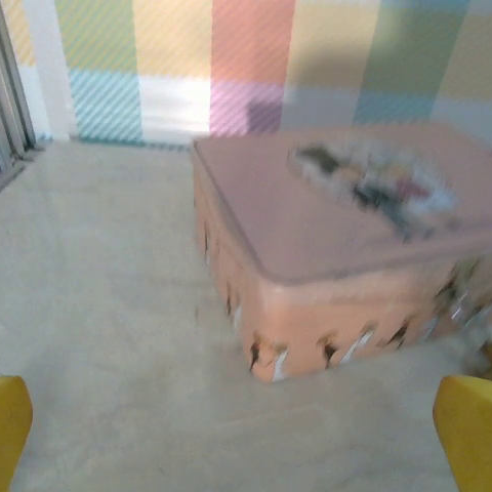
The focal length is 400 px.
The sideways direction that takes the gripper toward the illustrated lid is right.
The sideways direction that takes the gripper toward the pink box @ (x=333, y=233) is right.
